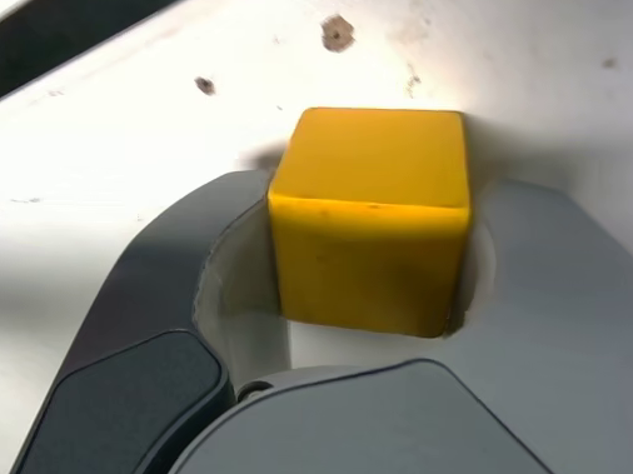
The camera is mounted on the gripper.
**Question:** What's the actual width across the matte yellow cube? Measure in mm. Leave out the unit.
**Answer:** 39

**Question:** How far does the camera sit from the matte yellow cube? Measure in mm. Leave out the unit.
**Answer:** 97

